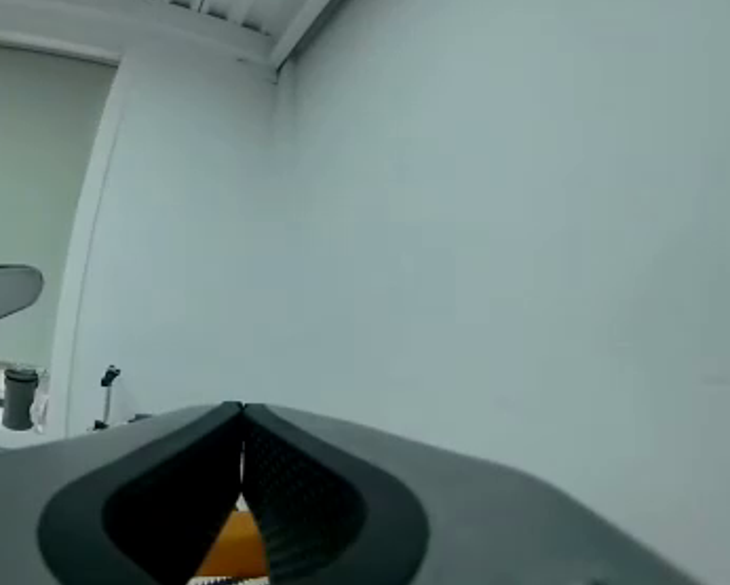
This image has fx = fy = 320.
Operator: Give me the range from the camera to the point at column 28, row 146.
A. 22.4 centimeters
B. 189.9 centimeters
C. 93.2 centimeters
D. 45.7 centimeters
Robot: C
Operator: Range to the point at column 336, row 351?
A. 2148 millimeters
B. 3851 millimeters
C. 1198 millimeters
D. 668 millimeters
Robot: C
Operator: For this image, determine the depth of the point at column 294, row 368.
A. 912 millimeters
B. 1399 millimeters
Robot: B
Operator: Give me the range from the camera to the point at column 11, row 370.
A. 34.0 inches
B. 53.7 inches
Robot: A
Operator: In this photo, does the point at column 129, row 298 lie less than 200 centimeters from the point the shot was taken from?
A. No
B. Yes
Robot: B
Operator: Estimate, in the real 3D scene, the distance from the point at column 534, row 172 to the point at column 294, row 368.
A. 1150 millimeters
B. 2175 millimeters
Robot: A
